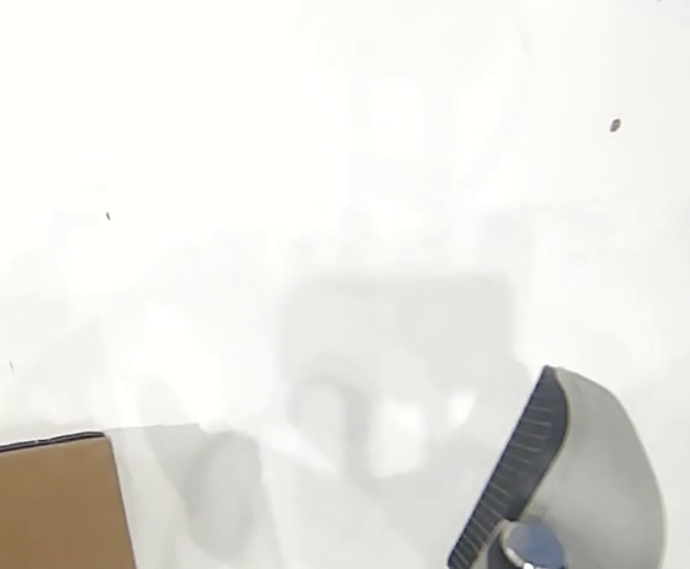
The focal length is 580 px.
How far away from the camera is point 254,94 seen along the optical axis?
21.8cm

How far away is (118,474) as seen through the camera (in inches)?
7.83

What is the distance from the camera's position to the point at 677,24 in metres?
0.19

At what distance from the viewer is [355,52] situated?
21.2 cm

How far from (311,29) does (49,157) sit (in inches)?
4.50

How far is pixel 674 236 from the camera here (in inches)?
7.17

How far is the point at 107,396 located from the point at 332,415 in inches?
3.44

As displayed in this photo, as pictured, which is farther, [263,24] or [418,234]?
[263,24]

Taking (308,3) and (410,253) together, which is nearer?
(410,253)

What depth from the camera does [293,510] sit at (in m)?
0.19

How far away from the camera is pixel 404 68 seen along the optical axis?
208 mm

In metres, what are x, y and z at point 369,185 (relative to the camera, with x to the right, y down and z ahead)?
(0.009, -0.031, 0.203)

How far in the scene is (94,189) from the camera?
22.7 cm

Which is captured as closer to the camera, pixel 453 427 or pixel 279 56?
pixel 453 427

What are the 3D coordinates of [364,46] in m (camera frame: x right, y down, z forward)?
(0.007, -0.077, 0.212)

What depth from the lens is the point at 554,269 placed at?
0.19 meters

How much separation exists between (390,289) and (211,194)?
7.3 centimetres

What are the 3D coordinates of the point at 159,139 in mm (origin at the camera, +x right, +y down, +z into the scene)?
(-67, -56, 224)

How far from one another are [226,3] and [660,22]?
0.444ft

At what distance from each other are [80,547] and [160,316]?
88 millimetres

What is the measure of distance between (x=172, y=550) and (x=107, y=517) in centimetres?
2.7
